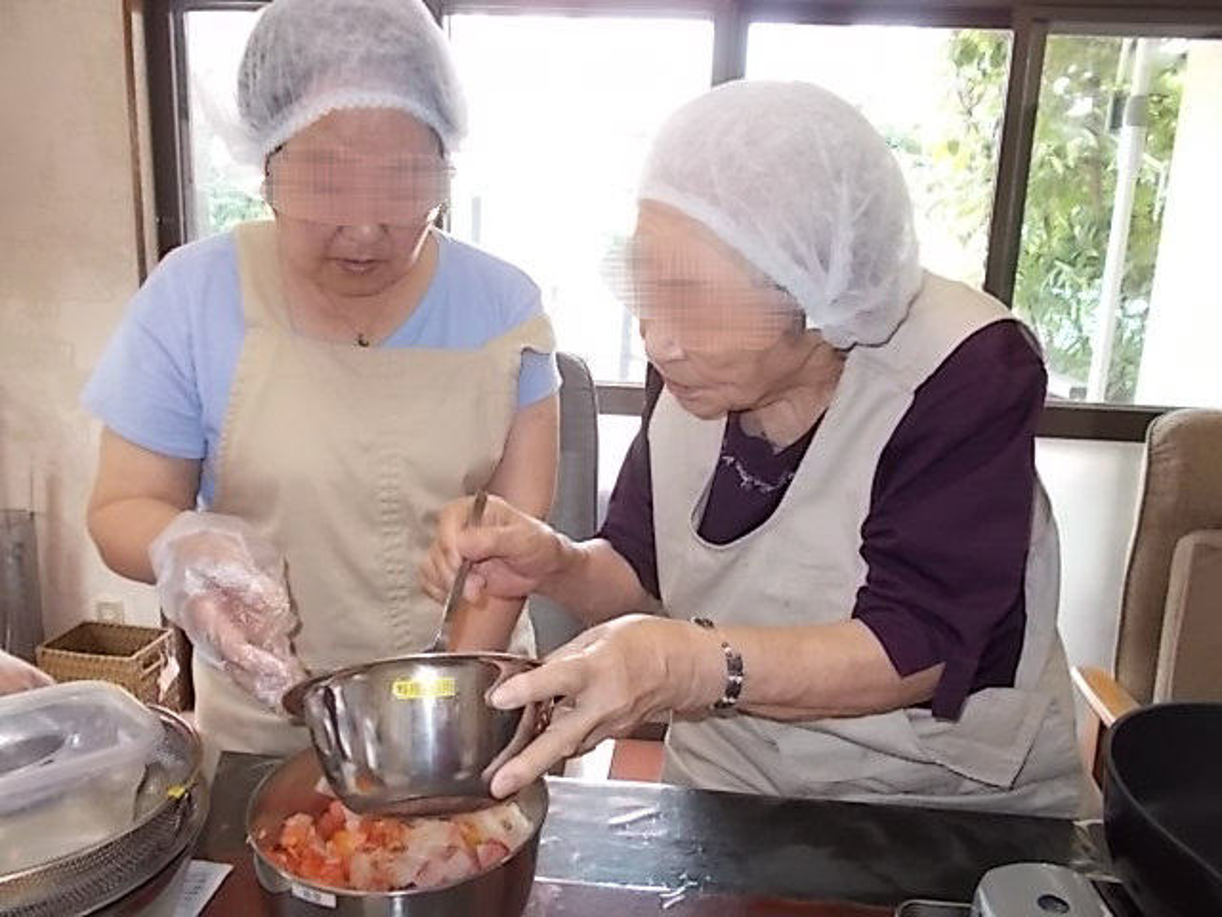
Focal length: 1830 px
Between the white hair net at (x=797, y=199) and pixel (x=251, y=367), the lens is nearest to the white hair net at (x=797, y=199).
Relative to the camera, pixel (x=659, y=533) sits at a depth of 1.74 metres.
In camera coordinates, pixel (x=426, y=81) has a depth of 1.64 metres.
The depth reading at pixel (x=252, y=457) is 1.74 metres.
